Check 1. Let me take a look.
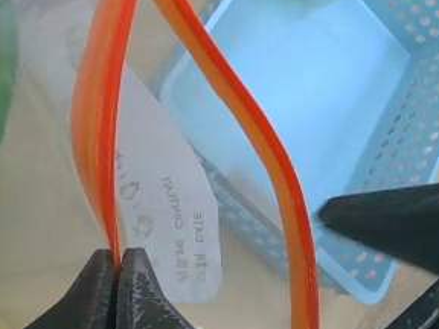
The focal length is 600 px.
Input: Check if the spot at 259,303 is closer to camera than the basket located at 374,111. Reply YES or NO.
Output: YES
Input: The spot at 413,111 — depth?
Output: 20.4 in
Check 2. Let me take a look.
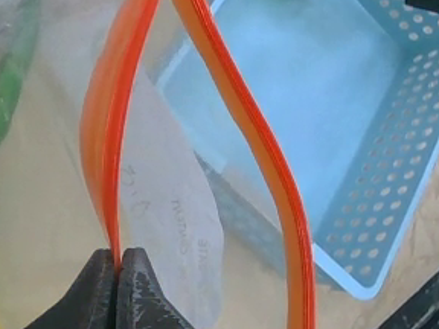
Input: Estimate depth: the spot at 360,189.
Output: 19.3 in
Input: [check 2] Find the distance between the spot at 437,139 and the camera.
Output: 18.3 in
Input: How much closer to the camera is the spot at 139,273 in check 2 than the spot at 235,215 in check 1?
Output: 11.9 in
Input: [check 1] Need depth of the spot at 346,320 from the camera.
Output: 19.8 in
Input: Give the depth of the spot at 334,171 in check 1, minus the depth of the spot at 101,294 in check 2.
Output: 16.1 in
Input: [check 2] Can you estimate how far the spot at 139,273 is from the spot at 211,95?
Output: 13.8 in
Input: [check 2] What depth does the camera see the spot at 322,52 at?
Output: 21.1 in
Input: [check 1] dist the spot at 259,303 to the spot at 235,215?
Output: 3.2 in
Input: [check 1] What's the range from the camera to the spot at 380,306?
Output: 20.7 in
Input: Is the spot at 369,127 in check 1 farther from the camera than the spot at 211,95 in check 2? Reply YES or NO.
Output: YES
